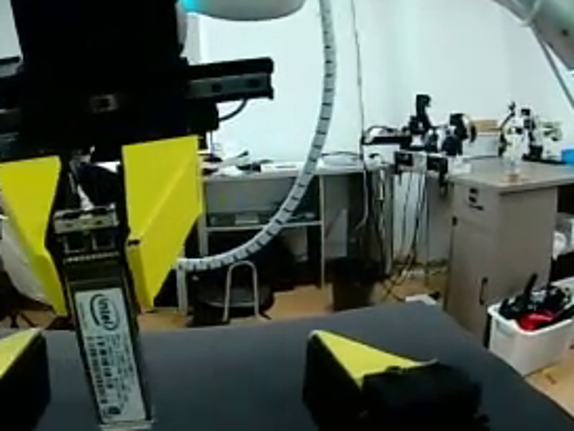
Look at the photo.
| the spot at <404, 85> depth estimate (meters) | 3.0 |
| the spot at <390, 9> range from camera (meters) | 2.9 |
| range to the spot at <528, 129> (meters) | 2.6 |
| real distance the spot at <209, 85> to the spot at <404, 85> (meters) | 3.1 |
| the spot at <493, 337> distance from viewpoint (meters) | 1.7 |
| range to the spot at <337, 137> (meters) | 3.0 |
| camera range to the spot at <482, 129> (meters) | 2.6 |
